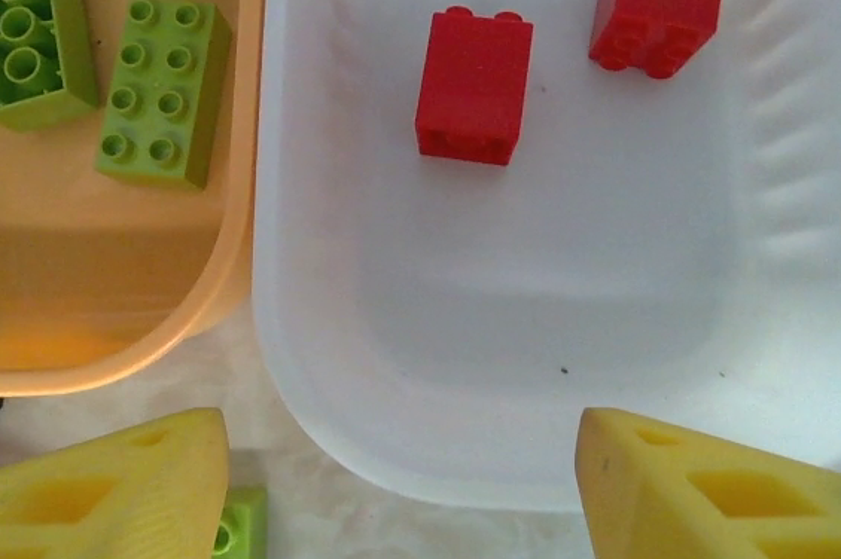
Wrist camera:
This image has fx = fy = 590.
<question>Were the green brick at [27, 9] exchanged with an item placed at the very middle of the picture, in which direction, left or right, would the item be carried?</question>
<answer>left</answer>
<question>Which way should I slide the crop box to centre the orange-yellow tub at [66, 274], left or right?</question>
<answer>left</answer>
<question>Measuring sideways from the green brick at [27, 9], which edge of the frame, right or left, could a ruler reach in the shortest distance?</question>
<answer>left</answer>
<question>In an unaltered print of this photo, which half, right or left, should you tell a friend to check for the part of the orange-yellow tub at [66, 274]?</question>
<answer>left</answer>
